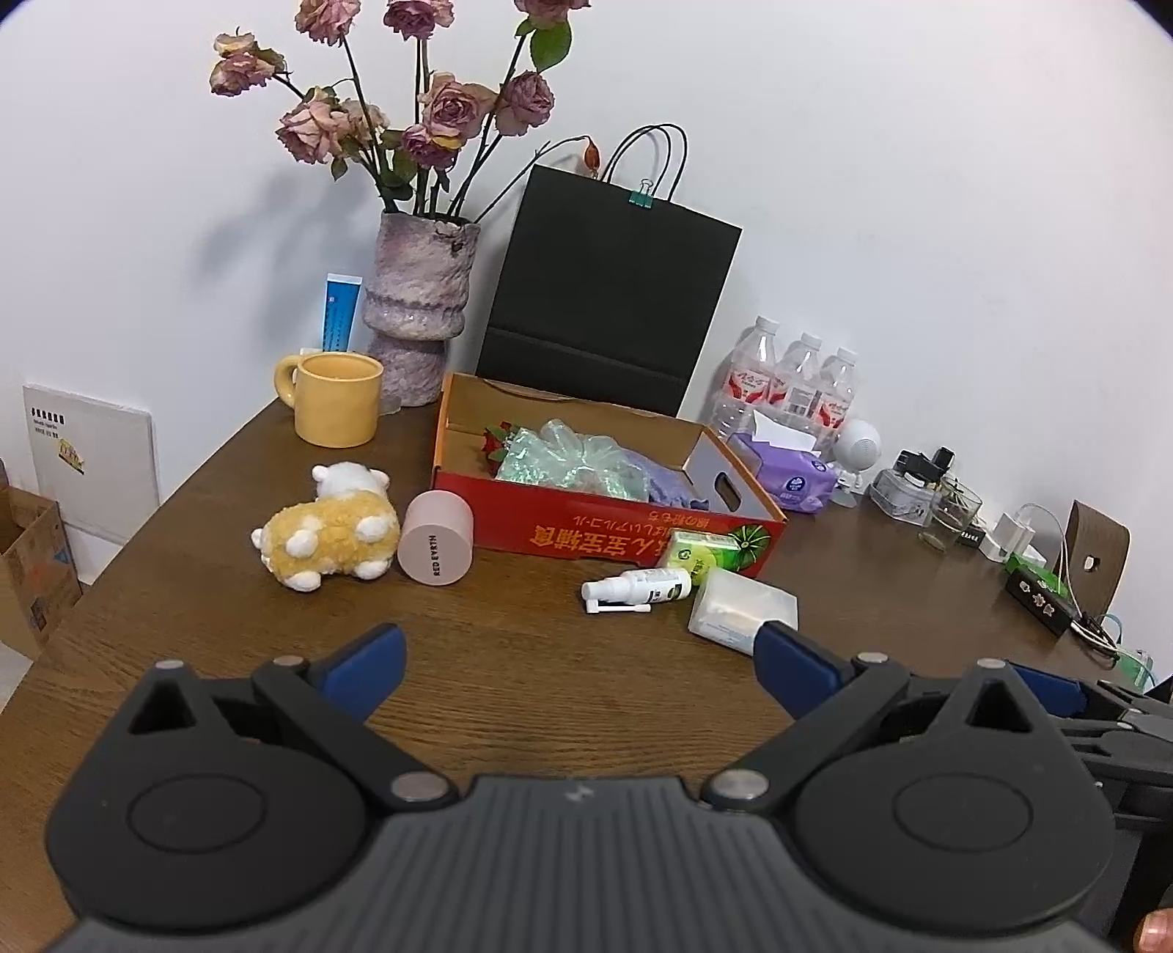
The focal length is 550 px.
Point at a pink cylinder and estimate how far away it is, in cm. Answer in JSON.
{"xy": [438, 524], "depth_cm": 37.4}
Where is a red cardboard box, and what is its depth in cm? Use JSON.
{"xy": [539, 520], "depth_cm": 44.5}
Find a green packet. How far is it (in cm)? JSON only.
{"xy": [690, 550], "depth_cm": 46.5}
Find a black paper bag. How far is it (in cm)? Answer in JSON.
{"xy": [608, 289], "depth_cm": 59.5}
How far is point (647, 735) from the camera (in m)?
0.33
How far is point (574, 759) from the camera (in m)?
0.30
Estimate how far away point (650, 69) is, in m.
0.56
